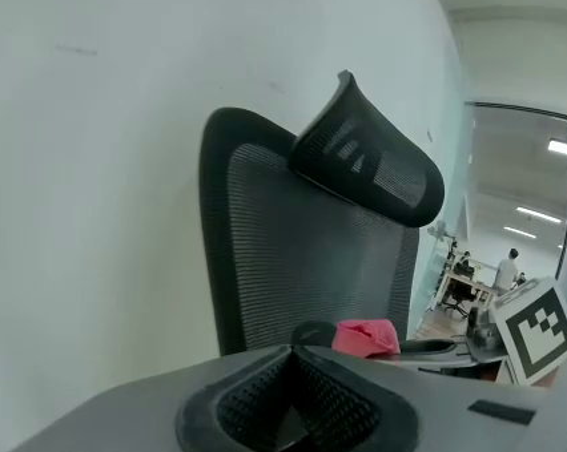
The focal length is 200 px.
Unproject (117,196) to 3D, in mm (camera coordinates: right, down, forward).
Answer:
(-198, -40, 203)

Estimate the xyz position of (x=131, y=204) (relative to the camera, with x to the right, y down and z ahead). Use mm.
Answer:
(-186, -31, 215)

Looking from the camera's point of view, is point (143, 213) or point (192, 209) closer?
point (143, 213)

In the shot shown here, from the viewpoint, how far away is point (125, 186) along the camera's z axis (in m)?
0.208

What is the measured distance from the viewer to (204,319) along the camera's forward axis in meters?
0.282

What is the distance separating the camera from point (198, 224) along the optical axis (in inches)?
10.59

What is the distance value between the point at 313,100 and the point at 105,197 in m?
0.370

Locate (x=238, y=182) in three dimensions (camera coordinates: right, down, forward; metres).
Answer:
(-0.053, -0.052, 0.238)

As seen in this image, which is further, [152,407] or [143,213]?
[143,213]

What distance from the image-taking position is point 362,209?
0.341 meters

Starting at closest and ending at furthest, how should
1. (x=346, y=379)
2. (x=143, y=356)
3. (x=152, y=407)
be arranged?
(x=152, y=407), (x=346, y=379), (x=143, y=356)

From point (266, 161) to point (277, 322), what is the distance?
0.215m

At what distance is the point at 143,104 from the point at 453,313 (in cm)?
506.8

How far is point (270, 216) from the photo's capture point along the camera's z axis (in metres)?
0.259

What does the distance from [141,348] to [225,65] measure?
0.428 metres

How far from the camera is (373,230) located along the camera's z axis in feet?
1.185

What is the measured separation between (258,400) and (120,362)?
29.0 cm

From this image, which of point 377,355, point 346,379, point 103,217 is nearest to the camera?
point 346,379

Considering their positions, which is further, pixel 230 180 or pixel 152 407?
pixel 230 180

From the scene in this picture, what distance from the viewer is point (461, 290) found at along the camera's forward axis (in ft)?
9.870

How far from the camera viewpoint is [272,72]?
0.296 m

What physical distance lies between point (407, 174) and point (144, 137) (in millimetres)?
426

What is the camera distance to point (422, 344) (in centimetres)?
17.3
